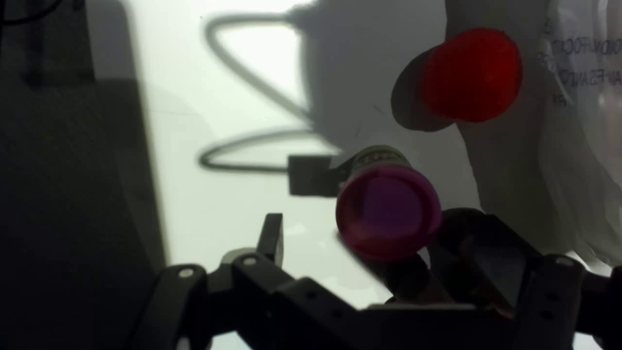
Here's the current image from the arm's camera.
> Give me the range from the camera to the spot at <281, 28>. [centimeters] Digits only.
19.5
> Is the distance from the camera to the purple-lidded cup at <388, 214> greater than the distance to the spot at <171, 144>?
no
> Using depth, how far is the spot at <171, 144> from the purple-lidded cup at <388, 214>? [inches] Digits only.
5.7
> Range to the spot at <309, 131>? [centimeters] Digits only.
21.8
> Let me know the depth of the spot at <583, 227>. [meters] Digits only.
0.193
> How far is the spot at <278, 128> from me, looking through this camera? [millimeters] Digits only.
219
